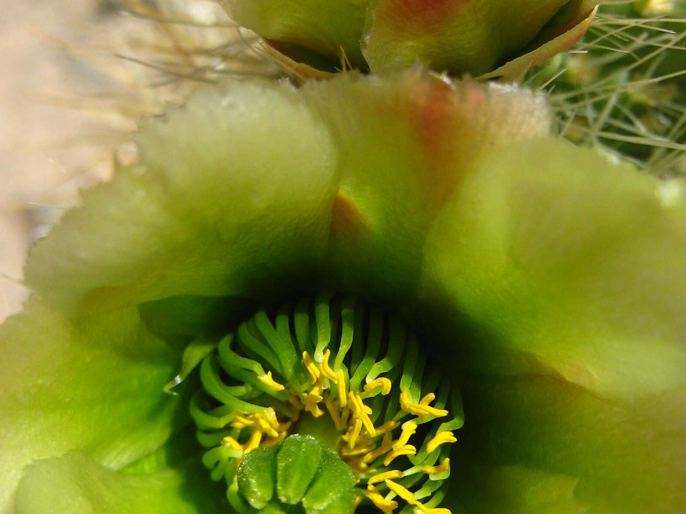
Prompt: What's the depth of the yellow-green petal near 199,207 in this frame?
Response: 76 millimetres

